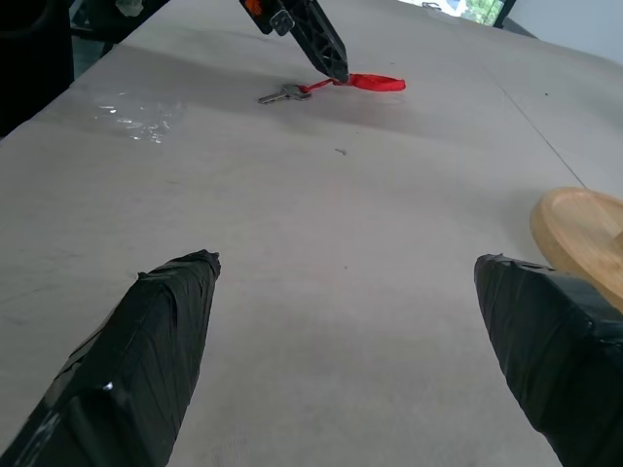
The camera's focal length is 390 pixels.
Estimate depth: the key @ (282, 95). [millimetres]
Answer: 295
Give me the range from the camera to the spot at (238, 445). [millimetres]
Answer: 119
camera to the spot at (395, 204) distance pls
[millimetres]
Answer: 232
